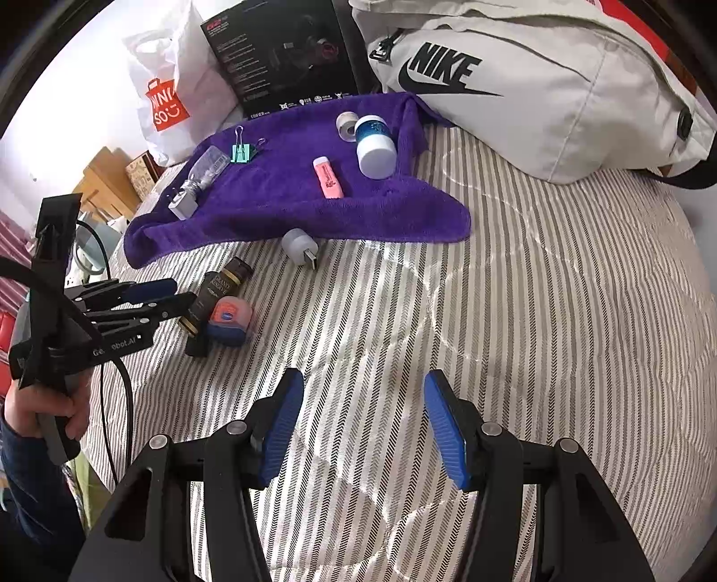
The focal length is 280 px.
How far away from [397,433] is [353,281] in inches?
4.25

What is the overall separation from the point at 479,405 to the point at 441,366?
0.110ft

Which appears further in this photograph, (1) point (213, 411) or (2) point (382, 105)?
(2) point (382, 105)

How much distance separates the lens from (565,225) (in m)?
0.180

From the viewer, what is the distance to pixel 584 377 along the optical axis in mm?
132

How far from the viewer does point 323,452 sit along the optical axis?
14.9 cm

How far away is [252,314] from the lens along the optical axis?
8.10 inches

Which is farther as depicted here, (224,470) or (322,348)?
(322,348)

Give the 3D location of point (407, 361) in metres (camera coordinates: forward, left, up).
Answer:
(0.165, -0.026, -0.035)

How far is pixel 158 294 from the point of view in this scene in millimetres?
208

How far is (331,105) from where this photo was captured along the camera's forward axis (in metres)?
0.283

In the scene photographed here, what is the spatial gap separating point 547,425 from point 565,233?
5.94 inches

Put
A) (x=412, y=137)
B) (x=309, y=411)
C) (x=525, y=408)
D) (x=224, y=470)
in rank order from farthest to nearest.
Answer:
(x=412, y=137), (x=309, y=411), (x=525, y=408), (x=224, y=470)

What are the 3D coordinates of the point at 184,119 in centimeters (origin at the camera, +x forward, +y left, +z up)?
(30.7, 29.9, 30.7)

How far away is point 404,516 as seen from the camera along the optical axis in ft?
0.403

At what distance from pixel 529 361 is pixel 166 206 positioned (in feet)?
1.402

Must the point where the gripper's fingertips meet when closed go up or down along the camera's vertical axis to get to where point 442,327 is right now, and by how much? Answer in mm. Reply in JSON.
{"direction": "up", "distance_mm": 21}

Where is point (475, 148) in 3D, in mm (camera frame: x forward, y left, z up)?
(239, -116, 163)

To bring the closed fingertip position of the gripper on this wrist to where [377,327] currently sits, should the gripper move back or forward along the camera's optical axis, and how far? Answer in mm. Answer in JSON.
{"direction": "forward", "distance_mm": 50}

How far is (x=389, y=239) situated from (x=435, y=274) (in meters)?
0.044

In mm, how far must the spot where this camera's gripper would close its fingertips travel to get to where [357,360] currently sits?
43

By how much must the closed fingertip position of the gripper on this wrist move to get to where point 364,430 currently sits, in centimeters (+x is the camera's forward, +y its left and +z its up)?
(2.2, 0.1, -3.8)

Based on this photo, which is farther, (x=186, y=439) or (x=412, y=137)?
(x=412, y=137)

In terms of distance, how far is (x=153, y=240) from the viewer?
0.263 m

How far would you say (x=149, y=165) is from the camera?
56.9 cm

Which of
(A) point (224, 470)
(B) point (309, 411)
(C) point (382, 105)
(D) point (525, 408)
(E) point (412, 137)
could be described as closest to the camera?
(A) point (224, 470)

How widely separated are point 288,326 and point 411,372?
0.092 metres
